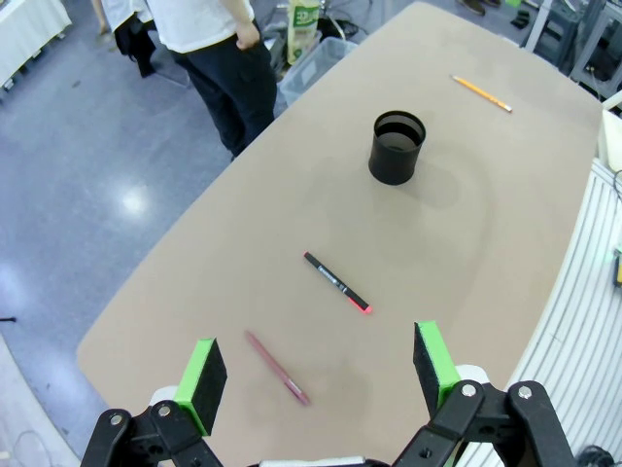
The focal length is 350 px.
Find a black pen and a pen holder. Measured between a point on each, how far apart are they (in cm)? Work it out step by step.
Black pen: pixel (337, 282), depth ≈ 52.9 cm
Pen holder: pixel (398, 130), depth ≈ 55.9 cm
Gap in the image plane ≈ 26.7 cm
Depth gap = 55.9 - 52.9 = 3.0 cm
Straight-line distance = √(gap in the image plane² + depth gap²) = √(26.7² + 3.0²) = 26.9 cm
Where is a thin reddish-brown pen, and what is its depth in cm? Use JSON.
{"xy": [268, 359], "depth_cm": 49.5}
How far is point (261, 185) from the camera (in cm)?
61.1
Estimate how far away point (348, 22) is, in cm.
223.8
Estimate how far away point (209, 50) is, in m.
0.962
